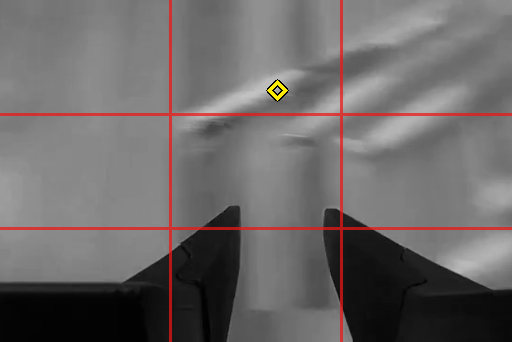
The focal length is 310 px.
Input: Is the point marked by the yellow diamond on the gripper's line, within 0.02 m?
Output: no
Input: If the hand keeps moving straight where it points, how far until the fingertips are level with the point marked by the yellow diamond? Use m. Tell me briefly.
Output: Something like 0.086 m.
